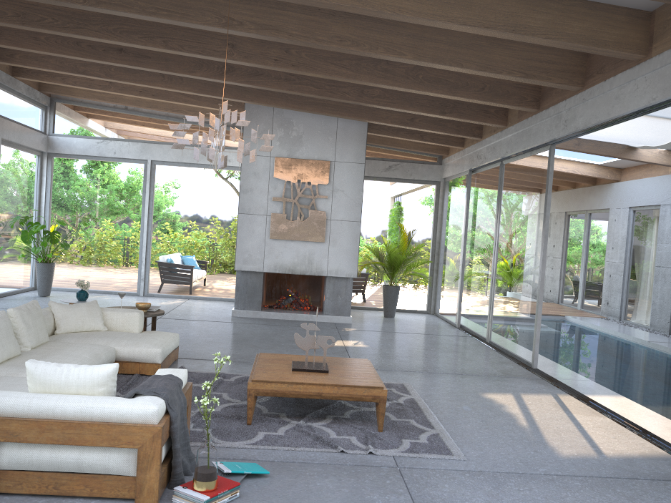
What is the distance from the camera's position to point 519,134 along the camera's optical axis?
8.43 metres

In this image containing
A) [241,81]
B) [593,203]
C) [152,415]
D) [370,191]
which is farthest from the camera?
[593,203]

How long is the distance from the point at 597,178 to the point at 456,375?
10.3 meters

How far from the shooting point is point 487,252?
391 inches

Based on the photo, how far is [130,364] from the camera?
19.6 ft

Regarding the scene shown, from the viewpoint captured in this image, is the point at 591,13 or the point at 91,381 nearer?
the point at 91,381

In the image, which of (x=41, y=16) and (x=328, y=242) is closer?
(x=41, y=16)

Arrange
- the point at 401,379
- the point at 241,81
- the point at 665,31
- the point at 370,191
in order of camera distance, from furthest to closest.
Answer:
the point at 370,191, the point at 241,81, the point at 401,379, the point at 665,31

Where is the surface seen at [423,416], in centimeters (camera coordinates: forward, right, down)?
(528, 73, 138)

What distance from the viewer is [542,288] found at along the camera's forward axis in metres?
7.72

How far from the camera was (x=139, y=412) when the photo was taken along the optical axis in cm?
328

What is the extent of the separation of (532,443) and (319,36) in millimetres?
4252

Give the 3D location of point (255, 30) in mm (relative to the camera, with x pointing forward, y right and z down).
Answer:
(6316, -800, -2195)

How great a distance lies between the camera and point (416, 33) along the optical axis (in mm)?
6421

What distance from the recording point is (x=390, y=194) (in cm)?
1278

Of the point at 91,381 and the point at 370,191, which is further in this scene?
the point at 370,191

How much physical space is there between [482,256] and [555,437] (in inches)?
212

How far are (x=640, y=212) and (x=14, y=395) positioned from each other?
13068mm

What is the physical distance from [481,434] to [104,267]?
9.50m

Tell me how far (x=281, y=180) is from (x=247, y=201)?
2.17 ft

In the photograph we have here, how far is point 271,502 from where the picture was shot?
342 cm

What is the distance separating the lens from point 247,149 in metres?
4.99

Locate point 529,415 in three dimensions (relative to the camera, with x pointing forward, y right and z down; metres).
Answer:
(5.60, 1.70, 1.44)
